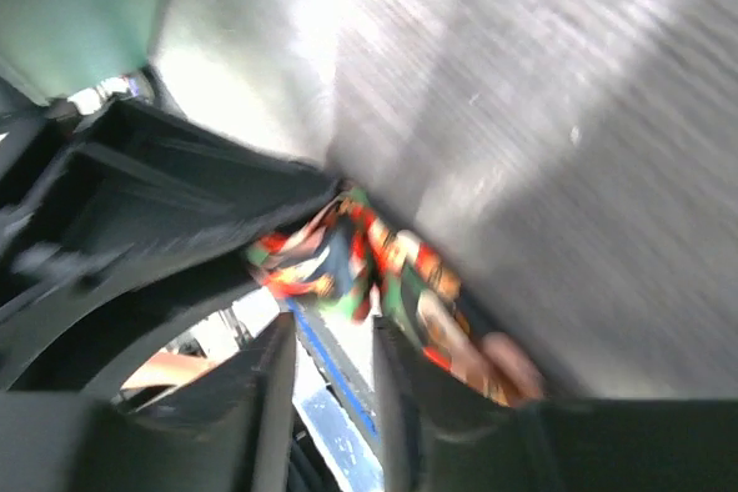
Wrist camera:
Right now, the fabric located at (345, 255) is 2.5 cm from the gripper tips.
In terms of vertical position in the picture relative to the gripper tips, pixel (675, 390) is further down.
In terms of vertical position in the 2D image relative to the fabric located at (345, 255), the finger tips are further down.
